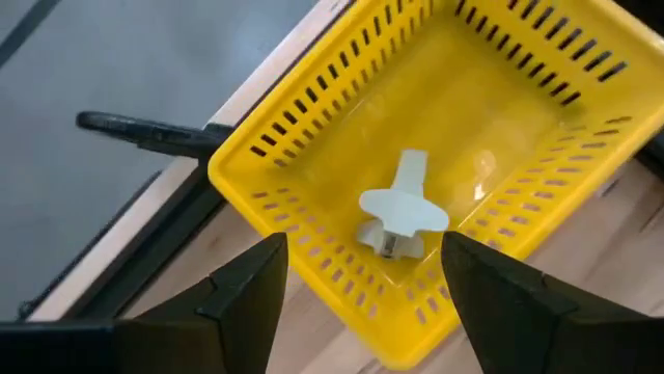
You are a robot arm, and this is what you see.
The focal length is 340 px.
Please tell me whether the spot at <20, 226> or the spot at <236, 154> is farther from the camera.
spot at <20, 226>
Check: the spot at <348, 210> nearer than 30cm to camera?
Yep.
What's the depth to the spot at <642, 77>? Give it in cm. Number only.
13.1
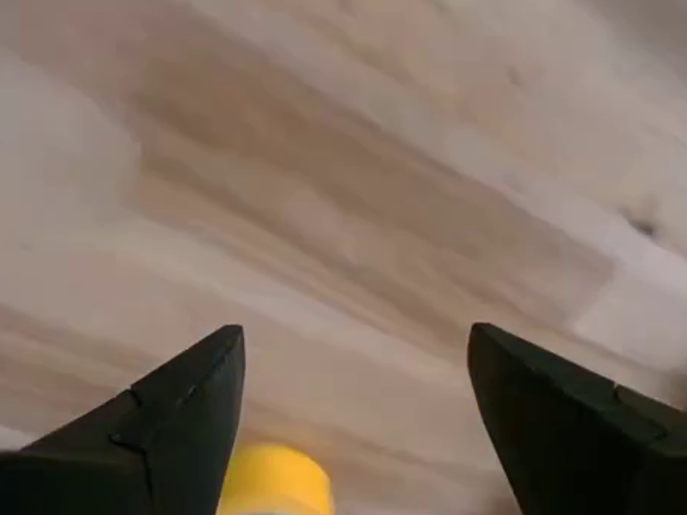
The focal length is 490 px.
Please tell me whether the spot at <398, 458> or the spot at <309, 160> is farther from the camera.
spot at <398, 458>
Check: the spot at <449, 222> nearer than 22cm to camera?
Yep.
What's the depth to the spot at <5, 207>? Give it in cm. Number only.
14.6
